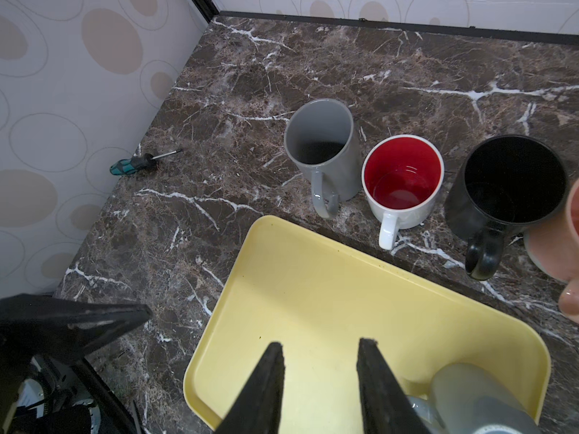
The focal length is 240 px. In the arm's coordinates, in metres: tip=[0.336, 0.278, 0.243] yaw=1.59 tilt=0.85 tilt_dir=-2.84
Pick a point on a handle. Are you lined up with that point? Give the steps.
Handle: at (486, 245)
Spot straight below the gripper: (375, 320)
Error right in the image ≈ 0.112 m
Error up in the image ≈ 0.064 m
Image right, in the arm's axes = (cos(yaw), sin(yaw)) = (cos(1.59), sin(1.59)) = (-0.019, 1.000)
Image up, in the arm's axes = (-sin(yaw), cos(yaw)) = (-1.000, -0.019)
Move = error right × image right + error up × image up = 0.112 × (-0.019, 1.000) + 0.064 × (-1.000, -0.019) = (-0.066, 0.111) m
New position = tip + move = (0.336, 0.278) + (-0.066, 0.111) = (0.270, 0.389) m
Length of the move = √((-0.066)² + 0.111²) = 0.129 m
Lined up (within 0.02 m)? 0.129 ≥ 0.02, so no
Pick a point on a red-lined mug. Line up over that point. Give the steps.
Red-lined mug: at (404, 165)
Spot straight below the gripper: (375, 320)
Error right in the image ≈ 0.054 m
Error up in the image ≈ 0.174 m
Image right, in the arm's axes = (cos(yaw), sin(yaw)) = (cos(1.59), sin(1.59)) = (-0.019, 1.000)
Image up, in the arm's axes = (-sin(yaw), cos(yaw)) = (-1.000, -0.019)
Move = error right × image right + error up × image up = 0.054 × (-0.019, 1.000) + 0.174 × (-1.000, -0.019) = (-0.175, 0.051) m
New position = tip + move = (0.336, 0.278) + (-0.175, 0.051) = (0.161, 0.329) m
Length of the move = √((-0.175)² + 0.051²) = 0.182 m
Lined up before the move (within 0.02 m)? 0.182 ≥ 0.02, so no
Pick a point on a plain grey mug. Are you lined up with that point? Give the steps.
Plain grey mug: at (320, 140)
Spot straight below the gripper: (375, 320)
Error right in the image ≈ -0.048 m
Error up in the image ≈ 0.208 m
Image right, in the arm's axes = (cos(yaw), sin(yaw)) = (cos(1.59), sin(1.59)) = (-0.019, 1.000)
Image up, in the arm's axes = (-sin(yaw), cos(yaw)) = (-1.000, -0.019)
Move = error right × image right + error up × image up = -0.048 × (-0.019, 1.000) + 0.208 × (-1.000, -0.019) = (-0.207, -0.052) m
New position = tip + move = (0.336, 0.278) + (-0.207, -0.052) = (0.129, 0.226) m
Length of the move = √((-0.207)² + (-0.052)²) = 0.213 m
Lined up (within 0.02 m)? 0.213 ≥ 0.02, so no
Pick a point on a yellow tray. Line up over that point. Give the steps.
Yellow tray: at (310, 294)
Spot straight below the gripper: (375, 320)
Error right in the image ≈ -0.084 m
Error up in the image ≈ 0.030 m
Image right, in the arm's axes = (cos(yaw), sin(yaw)) = (cos(1.59), sin(1.59)) = (-0.019, 1.000)
Image up, in the arm's axes = (-sin(yaw), cos(yaw)) = (-1.000, -0.019)
Move = error right × image right + error up × image up = -0.084 × (-0.019, 1.000) + 0.030 × (-1.000, -0.019) = (-0.028, -0.085) m
New position = tip + move = (0.336, 0.278) + (-0.028, -0.085) = (0.308, 0.193) m
Length of the move = √((-0.028)² + (-0.085)²) = 0.089 m
Lined up before the move (within 0.02 m)? 0.089 ≥ 0.02, so no
